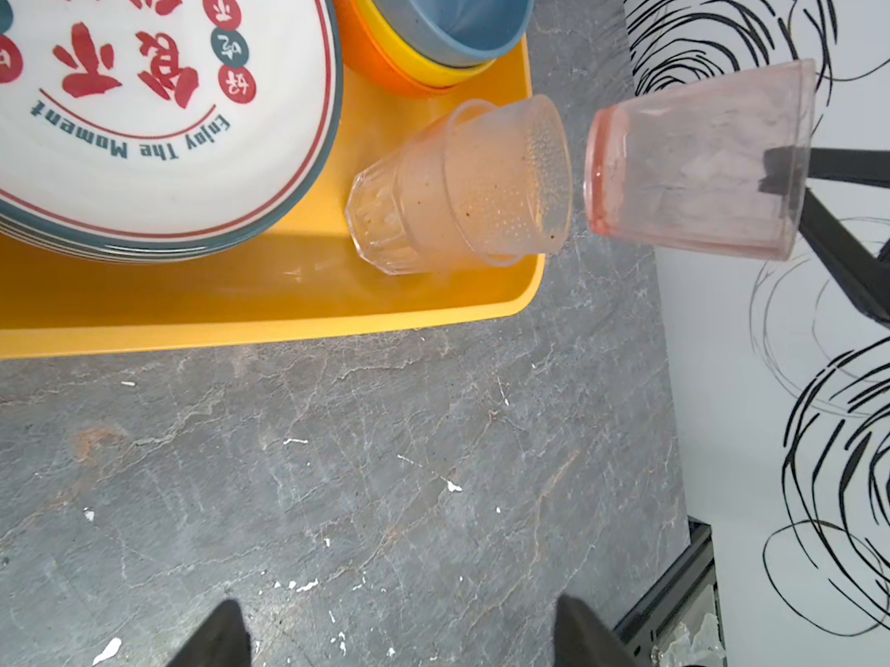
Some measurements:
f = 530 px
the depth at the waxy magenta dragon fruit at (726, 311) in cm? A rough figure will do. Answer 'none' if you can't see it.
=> none
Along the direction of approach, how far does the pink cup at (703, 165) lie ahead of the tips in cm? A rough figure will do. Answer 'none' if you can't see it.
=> 16 centimetres
